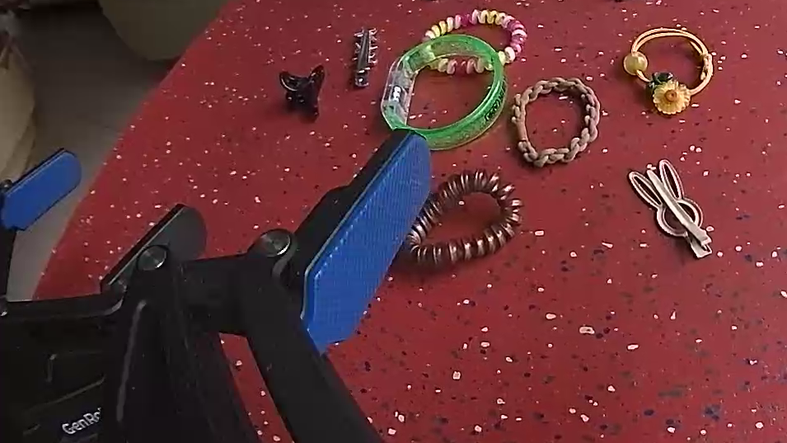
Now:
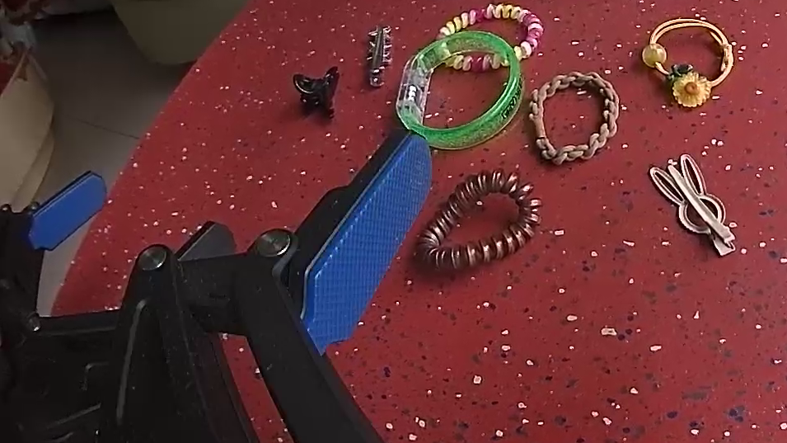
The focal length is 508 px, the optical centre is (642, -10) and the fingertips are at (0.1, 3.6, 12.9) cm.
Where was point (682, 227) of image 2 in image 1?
[660, 230]
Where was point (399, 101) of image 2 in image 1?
[384, 101]
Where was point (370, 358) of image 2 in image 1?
[349, 351]
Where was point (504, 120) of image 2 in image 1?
[487, 123]
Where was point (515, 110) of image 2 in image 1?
[498, 112]
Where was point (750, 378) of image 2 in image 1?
[725, 377]
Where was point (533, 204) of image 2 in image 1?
[514, 204]
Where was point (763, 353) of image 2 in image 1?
[738, 353]
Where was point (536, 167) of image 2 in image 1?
[517, 168]
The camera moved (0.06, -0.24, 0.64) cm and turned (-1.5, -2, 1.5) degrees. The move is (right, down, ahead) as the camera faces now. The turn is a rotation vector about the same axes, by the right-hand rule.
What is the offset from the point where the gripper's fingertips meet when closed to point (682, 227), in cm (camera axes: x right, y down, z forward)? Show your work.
Match in image 1: (660, 230)
Lens distortion: noticeable, but triangulation still works here
With the camera's turn undone = (660, 230) rotated by (1.5, 2, -1.5) degrees = (684, 214)
Disparity in y = 214 - 227 = -13 px
Pixels from centre = 214 - (-10) = 224 px
Depth = (focal length × move down - pixels from centre × move ahead) / disparity = (508 × (-0.24) - 224 × 0.64) / (-13) = (-121.92 - 143.36) / (-13) = -265.28 / (-13) = 20.4 cm
Right of the camera ≈ 1.8 cm
Down from the camera ≈ 10.3 cm
Offset = (right, down, depth) - fingertips = (1.8, 10.3, 20.4) - (0.1, 3.6, 12.9) = (1.7, 6.7, 7.5) cm
Is that point where the fingertips would close? no
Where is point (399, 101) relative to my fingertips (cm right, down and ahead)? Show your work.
Match in image 1: (384, 101)
Lens distortion: too large to triangulate
Depth ≈ 25.3 cm
Right of the camera ≈ -13.4 cm
Down from the camera ≈ 6.1 cm
Offset = (right, down, depth) - fingertips = (-13.4, 6.1, 25.3) - (0.1, 3.6, 12.9) = (-13.5, 2.5, 12.4) cm
Is that point where the fingertips would close? no
